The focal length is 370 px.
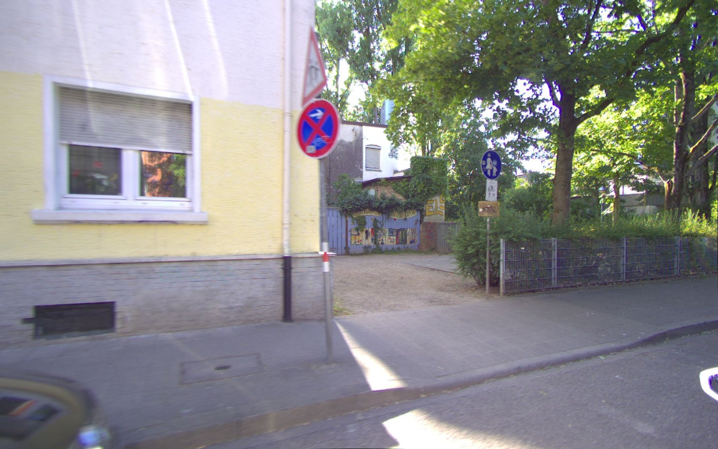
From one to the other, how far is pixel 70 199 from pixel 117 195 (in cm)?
50

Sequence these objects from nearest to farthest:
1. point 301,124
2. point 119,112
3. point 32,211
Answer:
point 301,124, point 32,211, point 119,112

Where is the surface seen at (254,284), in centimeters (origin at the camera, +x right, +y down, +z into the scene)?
(-152, 77, 520)

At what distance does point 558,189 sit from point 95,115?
31.3 feet

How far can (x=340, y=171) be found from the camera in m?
20.1

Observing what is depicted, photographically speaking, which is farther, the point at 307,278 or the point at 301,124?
the point at 307,278

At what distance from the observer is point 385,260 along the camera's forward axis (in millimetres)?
13145

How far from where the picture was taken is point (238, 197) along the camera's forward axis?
528 cm

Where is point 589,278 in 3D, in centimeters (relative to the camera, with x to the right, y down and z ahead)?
(541, 117, 874)

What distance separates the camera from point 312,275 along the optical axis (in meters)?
5.61

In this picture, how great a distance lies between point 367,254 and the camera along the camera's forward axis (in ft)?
53.5

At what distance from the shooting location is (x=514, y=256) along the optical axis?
8.15m

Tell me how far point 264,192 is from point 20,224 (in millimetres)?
2825

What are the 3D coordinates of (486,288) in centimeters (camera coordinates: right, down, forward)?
(270, 126, 793)

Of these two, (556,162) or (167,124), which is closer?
(167,124)

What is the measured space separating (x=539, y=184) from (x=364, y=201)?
62.5ft

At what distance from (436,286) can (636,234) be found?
5715 mm

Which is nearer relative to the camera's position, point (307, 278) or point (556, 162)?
point (307, 278)

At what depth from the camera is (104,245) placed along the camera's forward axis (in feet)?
15.2

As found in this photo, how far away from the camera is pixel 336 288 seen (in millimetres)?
7661

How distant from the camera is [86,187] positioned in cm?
490

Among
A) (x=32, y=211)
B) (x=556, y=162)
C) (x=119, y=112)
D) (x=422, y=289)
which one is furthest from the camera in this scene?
(x=556, y=162)

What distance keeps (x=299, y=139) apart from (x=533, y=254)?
5999 millimetres
